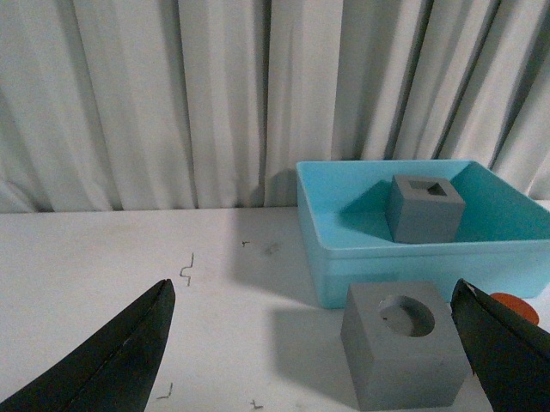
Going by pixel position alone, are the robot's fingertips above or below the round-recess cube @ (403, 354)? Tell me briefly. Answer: The robot's fingertips appear above the round-recess cube @ (403, 354) in the photo.
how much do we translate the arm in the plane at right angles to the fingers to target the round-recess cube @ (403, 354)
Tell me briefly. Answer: 9.8 centimeters right and 17.6 centimeters down should do it.
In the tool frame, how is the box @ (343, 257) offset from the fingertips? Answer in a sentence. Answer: The gripper should go 6.6 centimeters right, 16.2 centimeters down and 22.2 centimeters forward.
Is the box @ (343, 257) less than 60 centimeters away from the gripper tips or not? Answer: Yep
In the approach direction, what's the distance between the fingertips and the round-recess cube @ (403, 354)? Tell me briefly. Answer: 10.8 centimeters forward.
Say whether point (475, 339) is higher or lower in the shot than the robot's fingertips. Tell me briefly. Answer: Point (475, 339) is lower in the shot.
